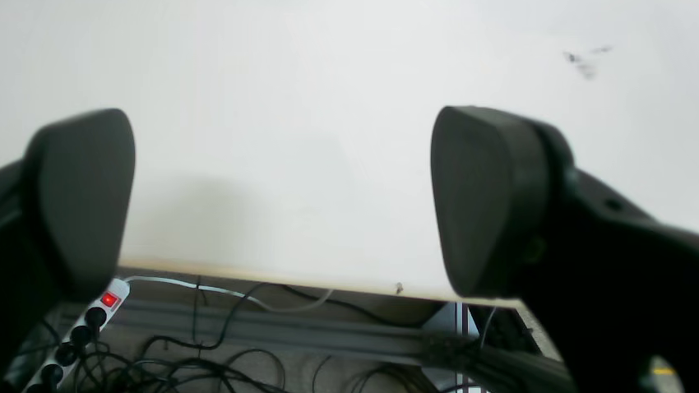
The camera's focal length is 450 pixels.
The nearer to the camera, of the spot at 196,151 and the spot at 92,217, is the spot at 92,217.
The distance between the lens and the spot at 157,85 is 184 millimetres.
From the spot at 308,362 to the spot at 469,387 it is 295 millimetres.
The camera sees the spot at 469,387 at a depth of 845 millimetres.
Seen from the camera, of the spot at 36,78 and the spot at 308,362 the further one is the spot at 308,362.
